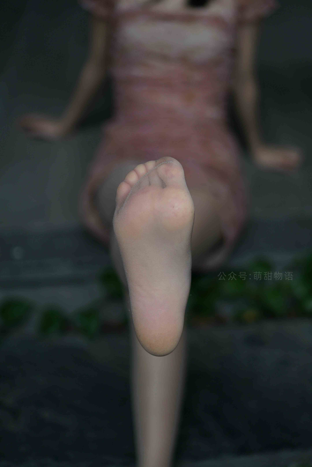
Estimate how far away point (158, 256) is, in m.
0.72
